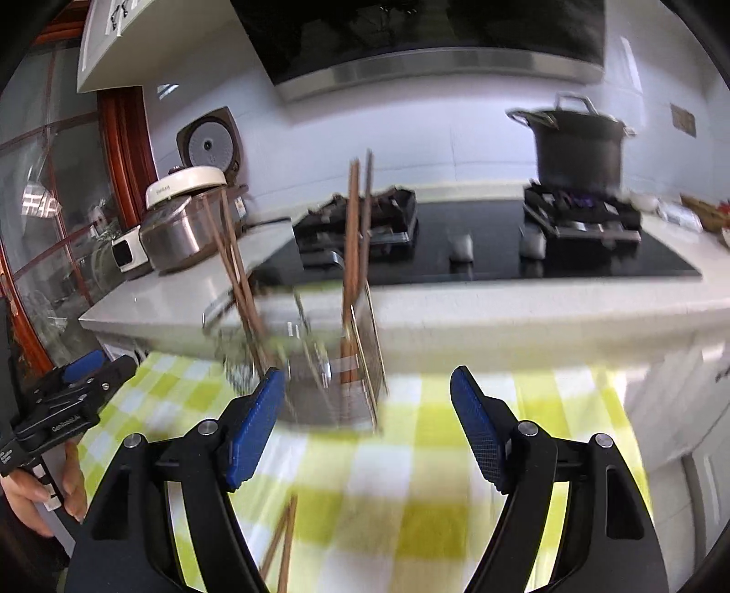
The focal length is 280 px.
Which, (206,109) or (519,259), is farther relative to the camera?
(206,109)

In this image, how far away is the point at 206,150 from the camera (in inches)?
28.67

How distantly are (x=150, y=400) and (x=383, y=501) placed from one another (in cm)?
41.1

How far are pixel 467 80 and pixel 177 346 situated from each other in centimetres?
93.0

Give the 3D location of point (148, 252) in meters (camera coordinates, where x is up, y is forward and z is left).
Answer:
(0.134, 0.586, 0.591)

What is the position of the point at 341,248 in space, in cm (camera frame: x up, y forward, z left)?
(9.1, 48.1, 4.4)

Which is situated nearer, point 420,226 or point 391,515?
point 391,515

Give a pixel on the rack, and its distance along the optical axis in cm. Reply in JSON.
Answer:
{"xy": [328, 365], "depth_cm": 21.4}

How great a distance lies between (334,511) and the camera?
0.200m

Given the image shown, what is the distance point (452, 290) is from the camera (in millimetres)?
305

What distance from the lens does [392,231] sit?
457 mm

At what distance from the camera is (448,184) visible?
0.728m

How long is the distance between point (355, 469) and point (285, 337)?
150 mm

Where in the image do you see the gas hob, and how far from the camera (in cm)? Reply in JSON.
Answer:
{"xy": [492, 247], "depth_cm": 37.8}

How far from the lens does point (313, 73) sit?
1.734ft

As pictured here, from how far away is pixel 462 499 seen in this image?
19.0 cm

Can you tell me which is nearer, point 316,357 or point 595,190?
point 316,357

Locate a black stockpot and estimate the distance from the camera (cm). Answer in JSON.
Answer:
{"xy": [579, 146], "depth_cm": 31.1}

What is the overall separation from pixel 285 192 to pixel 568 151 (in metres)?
0.798

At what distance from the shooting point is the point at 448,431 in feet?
0.847
